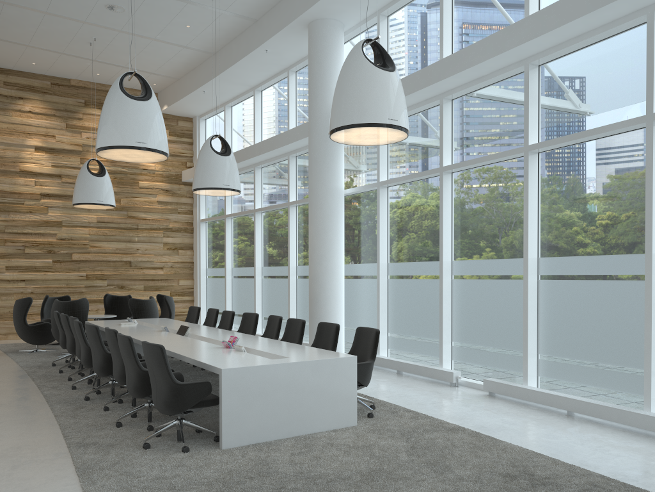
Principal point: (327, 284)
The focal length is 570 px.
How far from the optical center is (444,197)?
8480 millimetres

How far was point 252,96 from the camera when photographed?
14.2 m

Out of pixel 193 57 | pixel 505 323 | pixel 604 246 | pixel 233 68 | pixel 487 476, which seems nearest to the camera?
pixel 487 476

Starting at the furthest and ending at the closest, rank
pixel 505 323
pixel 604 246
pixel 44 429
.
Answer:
1. pixel 505 323
2. pixel 604 246
3. pixel 44 429

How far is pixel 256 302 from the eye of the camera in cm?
1380

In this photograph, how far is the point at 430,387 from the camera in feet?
26.2

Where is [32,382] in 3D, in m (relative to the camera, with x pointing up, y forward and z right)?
(-1.44, 8.46, -4.39)

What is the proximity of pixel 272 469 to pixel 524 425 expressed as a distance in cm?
288

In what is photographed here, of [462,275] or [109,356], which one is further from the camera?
[462,275]

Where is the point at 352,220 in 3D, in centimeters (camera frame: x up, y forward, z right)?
(123, 1079, 48)

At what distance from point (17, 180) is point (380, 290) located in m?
10.0

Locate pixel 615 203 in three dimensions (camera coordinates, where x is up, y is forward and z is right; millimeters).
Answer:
(901, 6245, 3165)

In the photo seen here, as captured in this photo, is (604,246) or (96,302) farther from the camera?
(96,302)

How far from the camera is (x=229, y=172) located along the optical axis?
10041mm

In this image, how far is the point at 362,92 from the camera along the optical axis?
580 cm

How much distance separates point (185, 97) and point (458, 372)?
10398 millimetres

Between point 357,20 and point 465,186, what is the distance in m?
4.08

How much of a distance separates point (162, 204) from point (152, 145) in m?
9.47

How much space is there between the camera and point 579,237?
665 cm

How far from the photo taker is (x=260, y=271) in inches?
545

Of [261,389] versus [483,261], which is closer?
[261,389]

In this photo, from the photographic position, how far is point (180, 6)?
1081 centimetres

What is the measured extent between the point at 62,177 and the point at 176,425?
11580 millimetres
